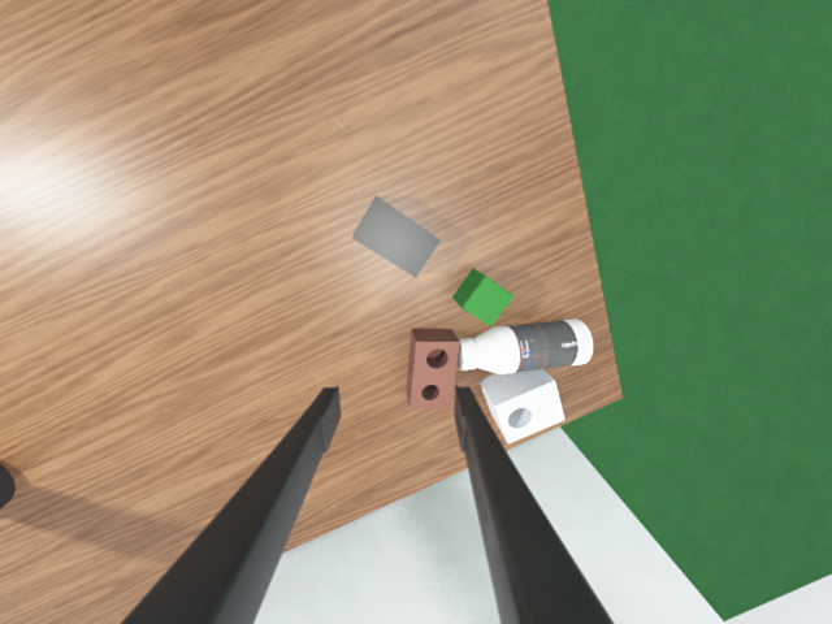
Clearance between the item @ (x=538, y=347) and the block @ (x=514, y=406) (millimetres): 5
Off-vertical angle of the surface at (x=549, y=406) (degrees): 90
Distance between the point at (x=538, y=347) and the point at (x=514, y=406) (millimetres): 65
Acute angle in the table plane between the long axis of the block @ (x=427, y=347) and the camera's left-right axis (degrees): 85
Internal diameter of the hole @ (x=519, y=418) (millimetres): 26
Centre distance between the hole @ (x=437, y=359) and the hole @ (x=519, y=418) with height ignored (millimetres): 107
